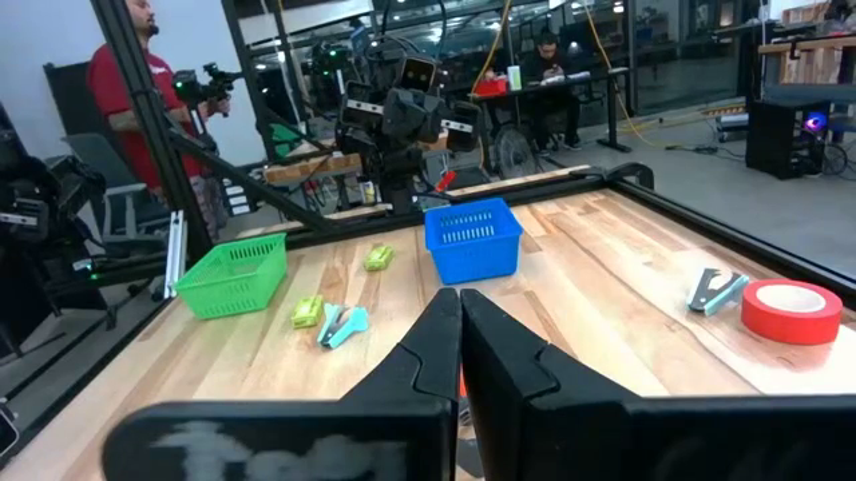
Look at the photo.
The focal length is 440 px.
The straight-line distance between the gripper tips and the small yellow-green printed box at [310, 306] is 43.9cm.
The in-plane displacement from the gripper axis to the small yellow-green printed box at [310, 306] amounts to 14.8cm left and 20.0cm down.
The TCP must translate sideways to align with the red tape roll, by 28.4cm right.
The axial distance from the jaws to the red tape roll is 20.9cm.
